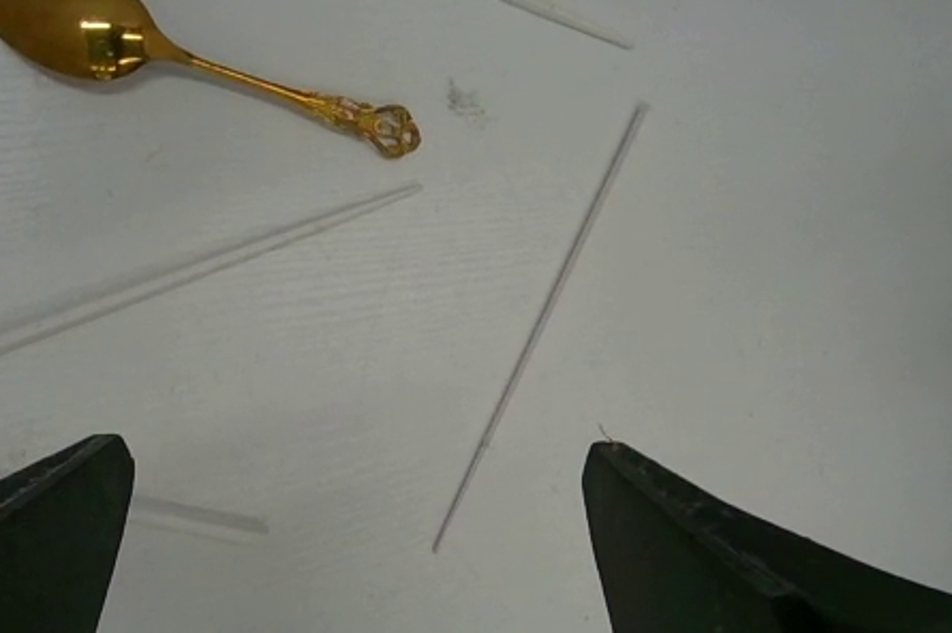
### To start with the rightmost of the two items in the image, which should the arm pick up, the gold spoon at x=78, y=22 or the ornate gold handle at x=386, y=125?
The ornate gold handle

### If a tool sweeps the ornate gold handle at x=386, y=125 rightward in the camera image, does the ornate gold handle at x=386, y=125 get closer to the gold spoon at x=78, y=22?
No

